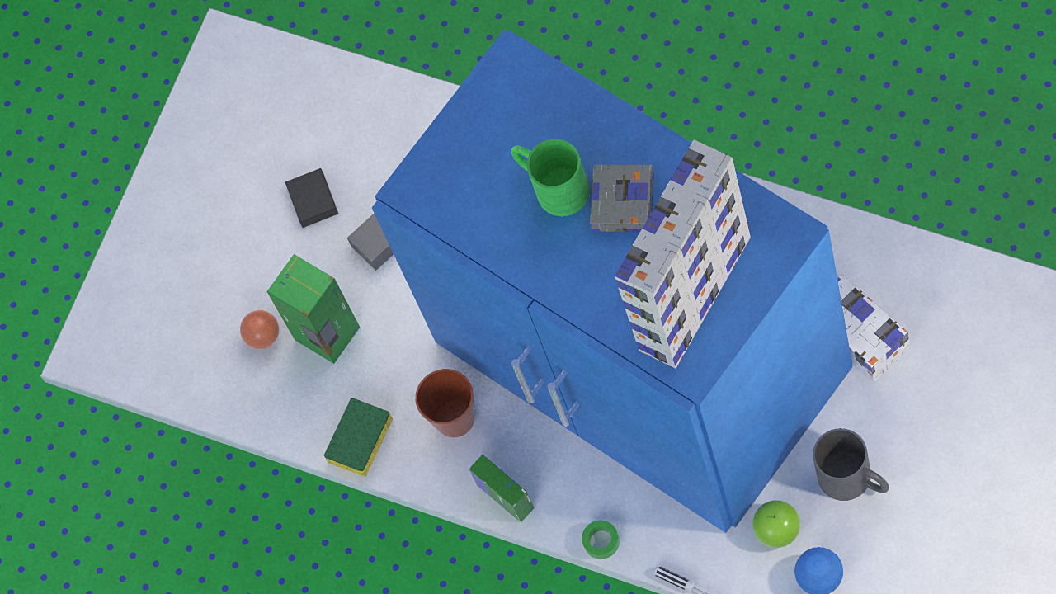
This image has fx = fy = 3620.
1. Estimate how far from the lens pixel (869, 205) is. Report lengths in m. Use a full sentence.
Relative to the camera, pixel (869, 205) sits at a depth of 5.85 m.
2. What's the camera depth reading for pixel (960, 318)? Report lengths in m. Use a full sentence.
Looking through the camera, pixel (960, 318) is about 5.09 m away.
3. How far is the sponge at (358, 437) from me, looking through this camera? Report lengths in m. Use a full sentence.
The distance from the camera to the sponge at (358, 437) comes out to 5.12 m.
